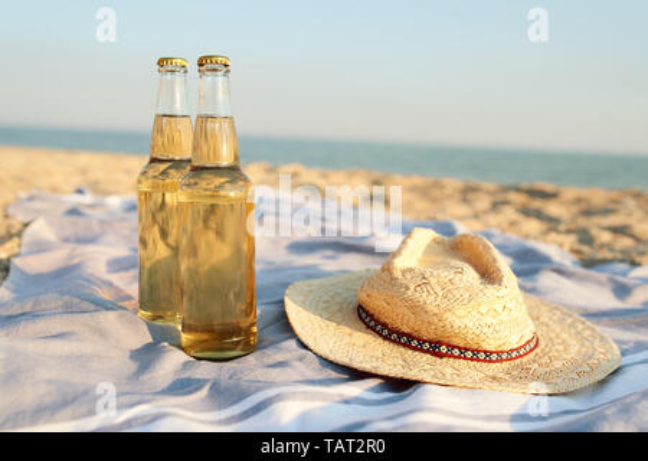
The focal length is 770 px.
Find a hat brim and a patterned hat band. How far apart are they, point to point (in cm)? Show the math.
Hat brim: at (382, 356), depth ≈ 69.5 cm
Patterned hat band: at (444, 346), depth ≈ 69.9 cm
Difference across the image ≈ 5.7 cm
Depth difference = 69.9 - 69.5 = 0.4 cm
Distance = √(difference across the image² + depth difference²) = √(5.7² + 0.4²) = 5.7 cm
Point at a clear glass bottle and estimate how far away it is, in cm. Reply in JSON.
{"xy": [216, 229], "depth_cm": 66.7}
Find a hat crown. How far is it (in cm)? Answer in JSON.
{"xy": [450, 293], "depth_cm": 69.5}
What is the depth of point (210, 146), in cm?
66.0
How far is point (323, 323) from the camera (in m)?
0.751
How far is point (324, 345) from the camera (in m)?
0.714
